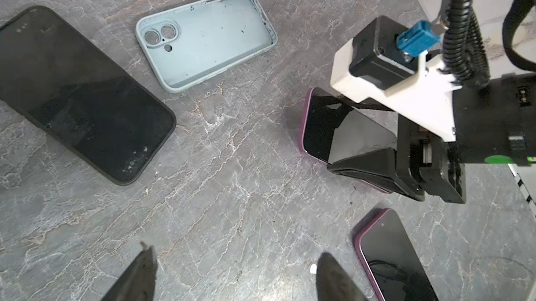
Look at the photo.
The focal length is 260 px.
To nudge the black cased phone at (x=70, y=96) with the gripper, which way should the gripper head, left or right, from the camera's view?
Left
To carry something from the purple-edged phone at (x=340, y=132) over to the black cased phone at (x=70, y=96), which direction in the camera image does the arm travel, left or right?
Left
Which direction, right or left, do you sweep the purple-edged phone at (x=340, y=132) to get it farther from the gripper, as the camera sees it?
Right
